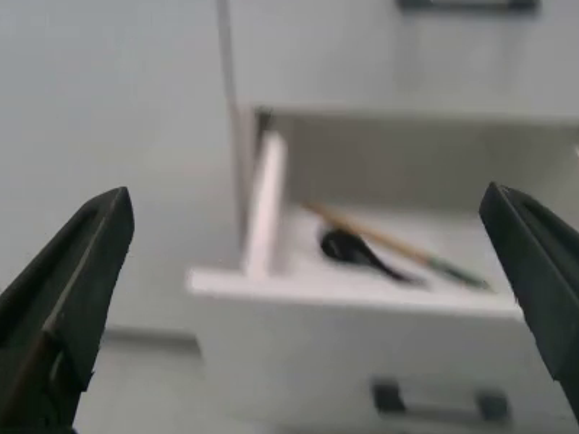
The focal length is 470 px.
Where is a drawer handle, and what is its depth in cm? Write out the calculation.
Location: (416, 2)
Edge pixels: (394, 0), (540, 1)
Size in pixels = √((540 − 394)² + (1 − 0)²) = 146 px
Physical size ≈ 13.0 cm
Depth = focal length × physical size ÷ size in pixels = 470 × 13.0 ÷ 146 = 41.8 cm
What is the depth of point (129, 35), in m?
0.42
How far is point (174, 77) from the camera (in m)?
0.46
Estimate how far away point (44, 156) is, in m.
0.54
